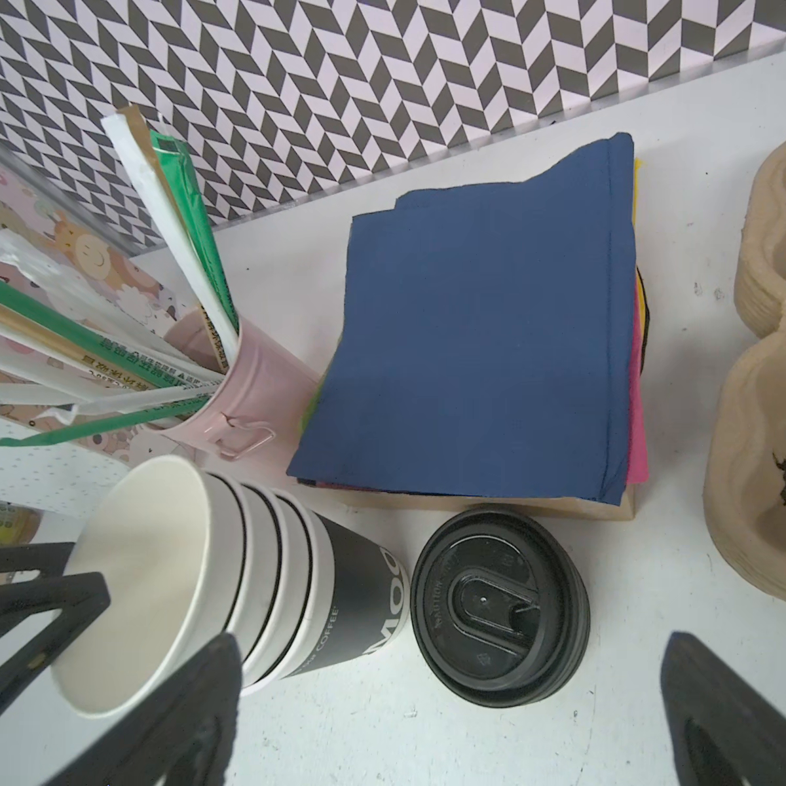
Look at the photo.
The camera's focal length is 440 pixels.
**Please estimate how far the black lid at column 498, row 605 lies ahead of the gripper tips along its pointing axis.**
90 millimeters

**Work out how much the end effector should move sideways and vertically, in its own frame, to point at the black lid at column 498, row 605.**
34 millimeters right; 89 millimeters down

